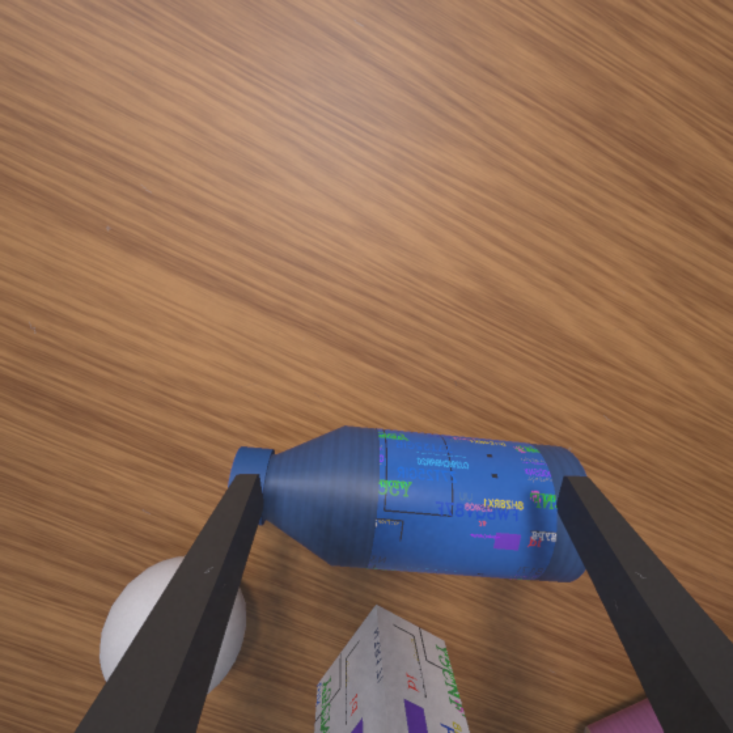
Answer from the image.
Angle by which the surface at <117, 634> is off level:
49°
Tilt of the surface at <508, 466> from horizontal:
60°
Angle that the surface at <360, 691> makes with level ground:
90°
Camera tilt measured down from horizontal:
78°
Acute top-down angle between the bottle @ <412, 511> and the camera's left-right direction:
7°
